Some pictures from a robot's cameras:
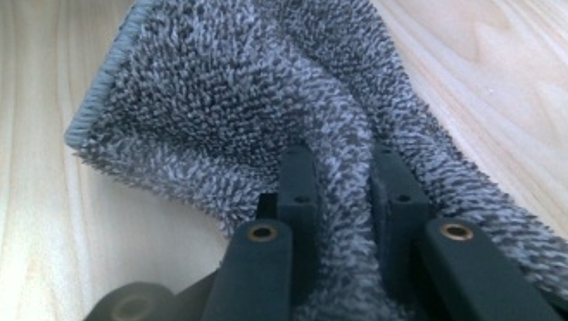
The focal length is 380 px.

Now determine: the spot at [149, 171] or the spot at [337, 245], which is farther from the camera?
The spot at [149, 171] is deeper.

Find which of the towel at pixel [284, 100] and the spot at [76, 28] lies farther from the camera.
That would be the spot at [76, 28].

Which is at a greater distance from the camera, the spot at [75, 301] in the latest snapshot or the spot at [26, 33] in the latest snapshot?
It would be the spot at [26, 33] in the latest snapshot.

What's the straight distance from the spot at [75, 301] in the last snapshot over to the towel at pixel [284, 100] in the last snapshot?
About 8.5 cm.

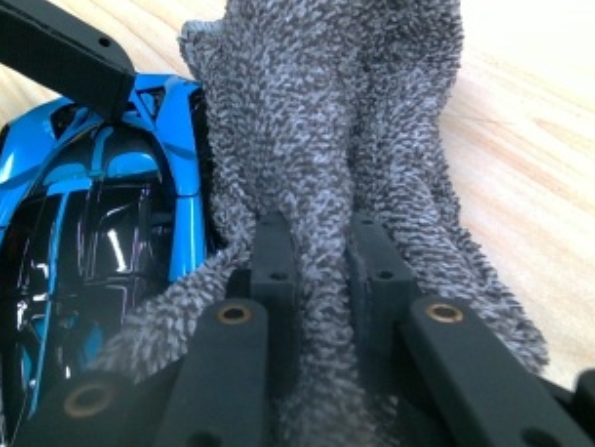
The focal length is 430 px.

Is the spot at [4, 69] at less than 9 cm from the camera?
No

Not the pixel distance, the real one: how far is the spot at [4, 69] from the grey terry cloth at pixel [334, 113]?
Approximately 16.9 cm.

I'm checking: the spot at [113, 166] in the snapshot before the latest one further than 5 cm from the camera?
Yes

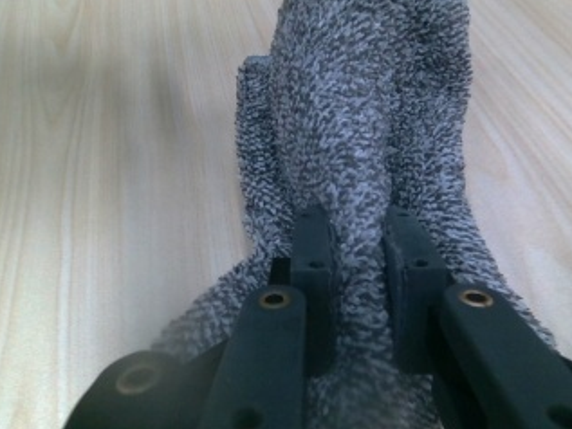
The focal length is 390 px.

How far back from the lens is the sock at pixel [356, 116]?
It's 8.7 cm away.

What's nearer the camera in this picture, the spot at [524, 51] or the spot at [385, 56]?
The spot at [385, 56] is closer.

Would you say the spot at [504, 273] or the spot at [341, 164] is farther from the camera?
The spot at [504, 273] is the farther one.

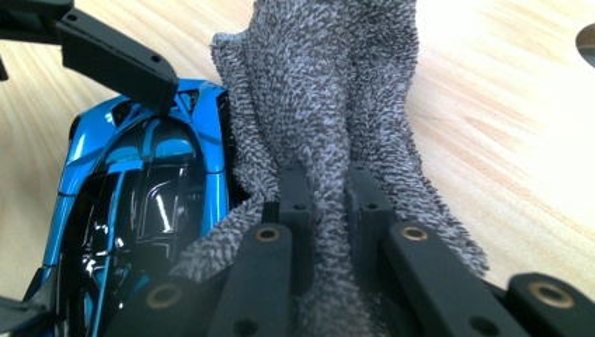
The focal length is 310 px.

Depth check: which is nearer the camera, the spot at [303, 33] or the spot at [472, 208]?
Closer: the spot at [303, 33]

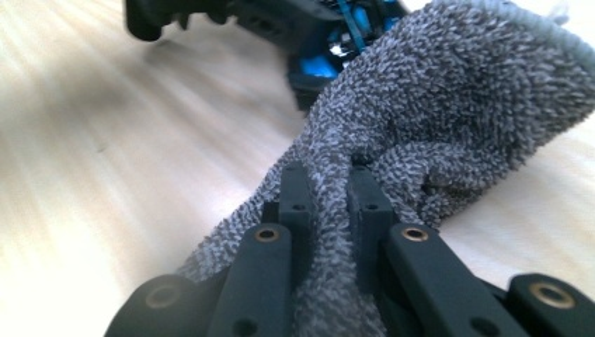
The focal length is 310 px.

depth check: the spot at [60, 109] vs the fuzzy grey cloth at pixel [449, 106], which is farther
The more distant is the spot at [60, 109].

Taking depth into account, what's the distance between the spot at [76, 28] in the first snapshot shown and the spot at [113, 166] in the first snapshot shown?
approx 11.6 cm

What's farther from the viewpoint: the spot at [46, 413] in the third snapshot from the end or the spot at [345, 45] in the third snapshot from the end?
It's the spot at [46, 413] in the third snapshot from the end.

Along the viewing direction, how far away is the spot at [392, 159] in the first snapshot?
Its depth is about 8.8 cm.

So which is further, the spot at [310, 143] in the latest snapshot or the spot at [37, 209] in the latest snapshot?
Farther: the spot at [37, 209] in the latest snapshot

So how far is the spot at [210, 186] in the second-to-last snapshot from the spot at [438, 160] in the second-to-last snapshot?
They're about 9.4 cm apart.

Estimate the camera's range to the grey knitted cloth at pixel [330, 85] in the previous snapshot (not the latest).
8.9 cm.

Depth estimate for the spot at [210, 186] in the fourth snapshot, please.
I'd estimate 10.6 cm.

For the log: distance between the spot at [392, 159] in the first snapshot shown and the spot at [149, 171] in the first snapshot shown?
6.4 cm or so.

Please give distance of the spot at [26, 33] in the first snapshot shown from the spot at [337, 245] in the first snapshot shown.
About 19.0 cm apart.

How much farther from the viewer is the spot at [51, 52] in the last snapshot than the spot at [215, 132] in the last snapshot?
Close to 7.7 cm.

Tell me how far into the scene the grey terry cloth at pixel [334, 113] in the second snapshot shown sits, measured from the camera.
About 8.8 cm from the camera.

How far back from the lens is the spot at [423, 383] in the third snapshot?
The camera is 7.1 cm from the spot at [423, 383] in the third snapshot.

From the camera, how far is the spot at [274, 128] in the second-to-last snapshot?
Looks like 9.6 cm.

